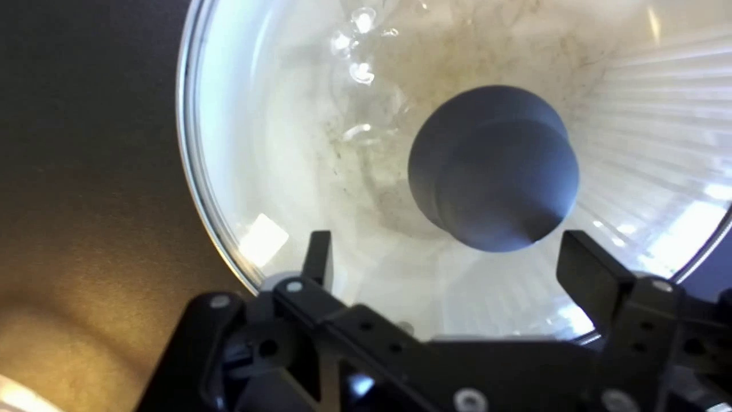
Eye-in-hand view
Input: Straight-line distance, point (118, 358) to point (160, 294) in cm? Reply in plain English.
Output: Approximately 7.8cm.
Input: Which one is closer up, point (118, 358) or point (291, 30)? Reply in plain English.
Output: Should be point (291, 30).
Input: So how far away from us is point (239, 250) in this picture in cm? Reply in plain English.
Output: The camera is 22.2cm from point (239, 250).
